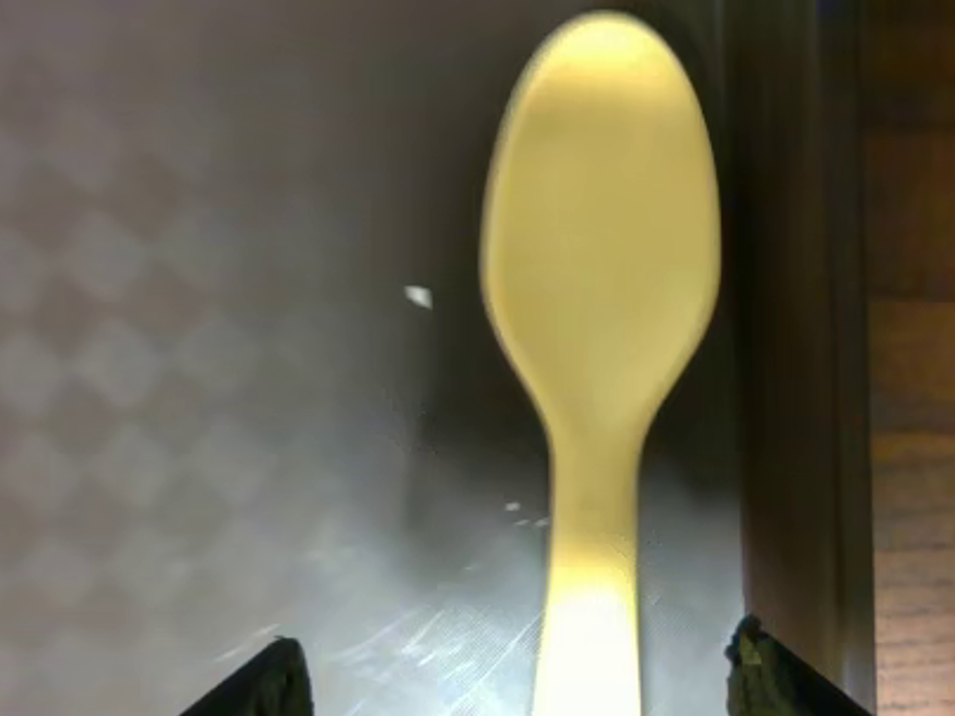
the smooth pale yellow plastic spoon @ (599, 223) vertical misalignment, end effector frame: 0.052 meters up
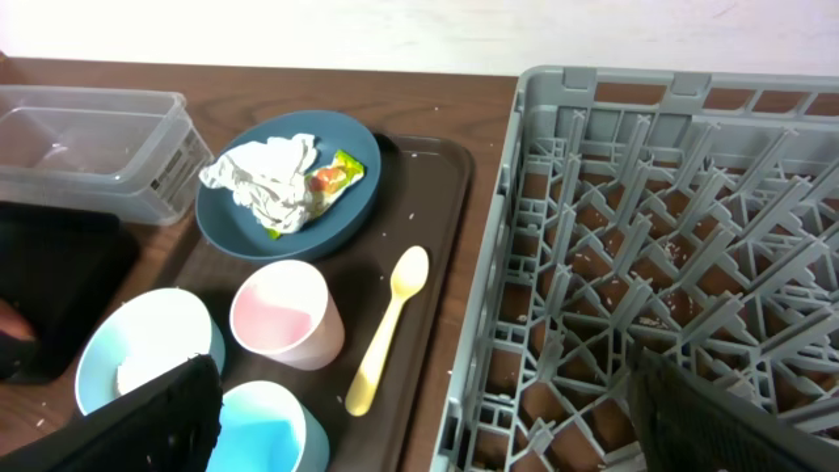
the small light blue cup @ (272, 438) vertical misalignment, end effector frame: 0.218 meters down
